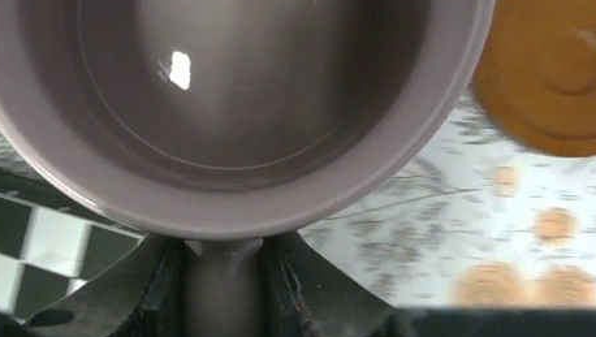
Of the lilac cup near (x=223, y=18) and the spot at pixel (x=571, y=279), the lower depth value goes to the lilac cup near (x=223, y=18).
Measured from the camera, the spot at pixel (x=499, y=70) is 33 cm away.
Judging by eye, the spot at pixel (x=198, y=9) is 13 cm from the camera.
The camera sees the spot at pixel (x=168, y=297) at a depth of 8 cm.
